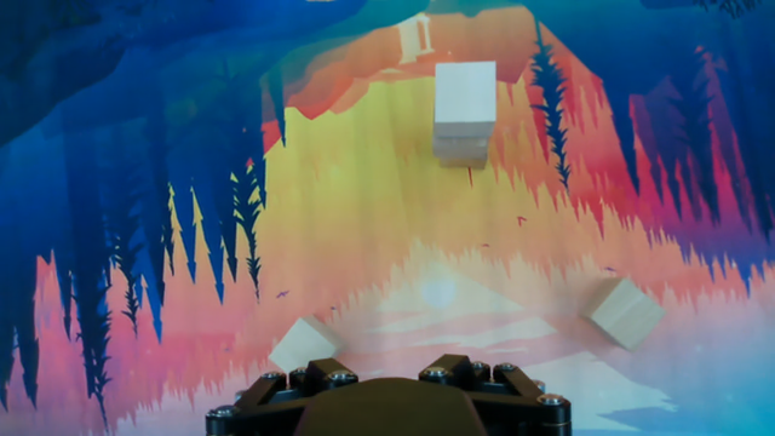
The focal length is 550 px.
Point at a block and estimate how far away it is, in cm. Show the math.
Location: (625, 314)
Endpoints: (597, 290), (649, 334)
Span in pixels = √((649 - 597)² + (334 - 290)²) = 68 px
Real span ≈ 3.8 cm
Depth = focal length × real span / span in pixels = 550 × 3.8 / 68 = 30.7 cm
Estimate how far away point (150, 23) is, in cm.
38.5
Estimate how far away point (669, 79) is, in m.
0.348
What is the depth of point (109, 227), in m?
0.374
